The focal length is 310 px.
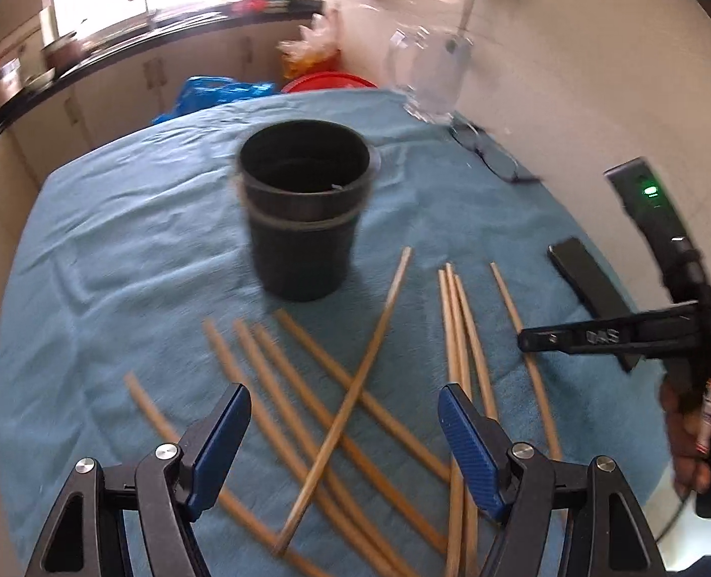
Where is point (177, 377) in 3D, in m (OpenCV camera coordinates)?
(-0.116, 0.057, 0.172)

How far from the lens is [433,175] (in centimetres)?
32.8

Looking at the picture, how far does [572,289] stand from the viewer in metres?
0.265

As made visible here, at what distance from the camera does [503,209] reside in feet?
1.038

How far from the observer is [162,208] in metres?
0.254

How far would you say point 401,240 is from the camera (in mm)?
264

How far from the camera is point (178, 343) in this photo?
0.608ft

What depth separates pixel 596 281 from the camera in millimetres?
268

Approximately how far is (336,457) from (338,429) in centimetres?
1.9

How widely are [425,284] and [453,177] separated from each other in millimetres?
169

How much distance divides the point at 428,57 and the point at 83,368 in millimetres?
532

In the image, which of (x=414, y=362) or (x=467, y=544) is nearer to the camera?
(x=467, y=544)

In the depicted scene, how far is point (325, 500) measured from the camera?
0.141m

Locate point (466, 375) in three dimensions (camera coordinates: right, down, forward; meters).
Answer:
(0.075, 0.057, 0.192)

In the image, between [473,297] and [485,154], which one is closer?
[473,297]

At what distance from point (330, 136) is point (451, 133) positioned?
0.303 meters

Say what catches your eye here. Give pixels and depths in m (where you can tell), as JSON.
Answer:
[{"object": "blue towel", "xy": [121, 253], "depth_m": 0.220}, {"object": "glass mug", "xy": [429, 82]}, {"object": "dark grey holder cup", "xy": [303, 233], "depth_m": 0.159}]

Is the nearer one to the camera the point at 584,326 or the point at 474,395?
the point at 584,326
